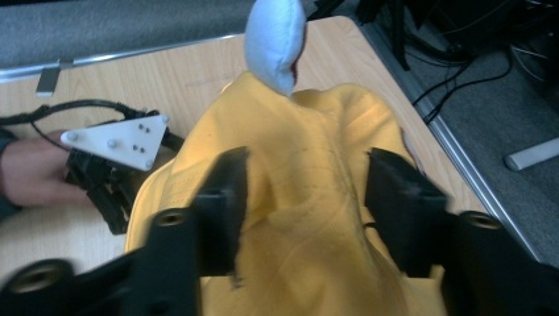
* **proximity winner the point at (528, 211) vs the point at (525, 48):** point at (528, 211)
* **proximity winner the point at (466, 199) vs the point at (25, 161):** point at (25, 161)
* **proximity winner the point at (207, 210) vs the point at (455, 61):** point at (207, 210)
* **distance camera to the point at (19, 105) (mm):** 382
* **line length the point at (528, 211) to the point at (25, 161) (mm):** 1476
